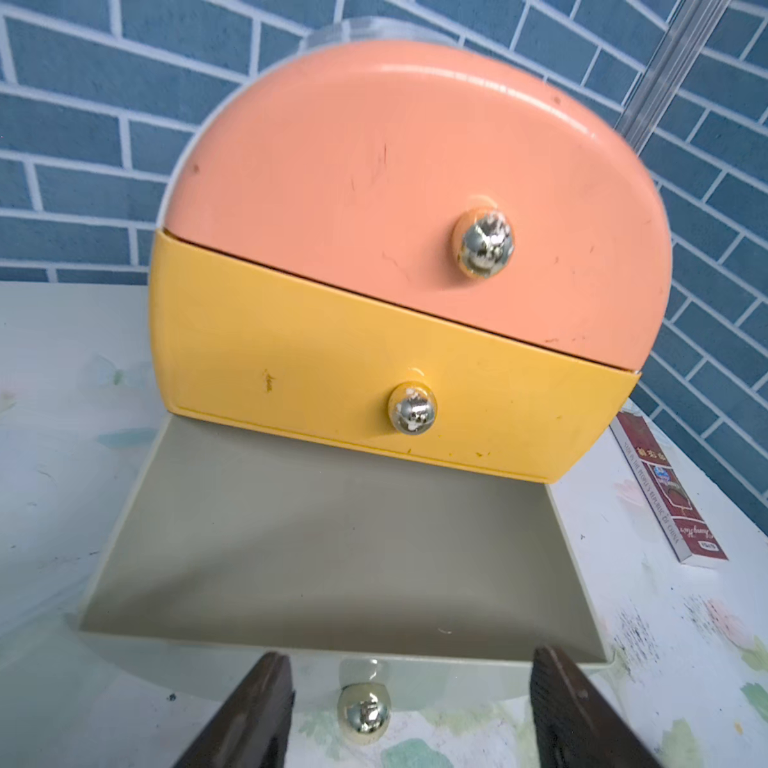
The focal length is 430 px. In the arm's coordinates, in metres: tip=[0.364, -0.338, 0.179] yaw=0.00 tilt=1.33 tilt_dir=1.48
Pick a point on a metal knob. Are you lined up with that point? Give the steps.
Metal knob: pixel (484, 238)
Spot straight below the gripper: below the picture
Gap right in the picture: about 0.003 m
Gap up in the picture: about 0.094 m
Picture right, in the arm's axes = (cos(yaw), sin(yaw)) = (cos(0.00), sin(0.00)) = (1.000, 0.000)
Picture up, in the arm's axes = (-sin(yaw), cos(yaw)) = (0.000, 1.000)
Move = gap right * picture right + gap up * picture up = 0.003 * (1.000, 0.000) + 0.094 * (0.000, 1.000) = (0.003, 0.094) m
Target = tip + move = (0.364, -0.338) + (0.003, 0.094) = (0.367, -0.244) m
Distance to move = sqrt(0.003^2 + 0.094^2) = 0.094 m
Lined up (within 0.02 m)? 0.094 >= 0.02, so no
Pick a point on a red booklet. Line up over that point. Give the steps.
Red booklet: pixel (684, 526)
Spot straight below the gripper: below the picture
Gap right in the picture: about 0.347 m
Gap up in the picture: about 0.211 m
Picture right, in the arm's axes = (cos(yaw), sin(yaw)) = (cos(0.00), sin(0.00)) = (1.000, 0.000)
Picture up, in the arm's axes = (-sin(yaw), cos(yaw)) = (0.000, 1.000)
Move = gap right * picture right + gap up * picture up = 0.347 * (1.000, 0.000) + 0.211 * (0.000, 1.000) = (0.347, 0.211) m
Target = tip + move = (0.364, -0.338) + (0.347, 0.211) = (0.711, -0.127) m
Distance to move = sqrt(0.347^2 + 0.211^2) = 0.406 m
Lined up to begin with (within 0.02 m)? 0.406 >= 0.02, so no
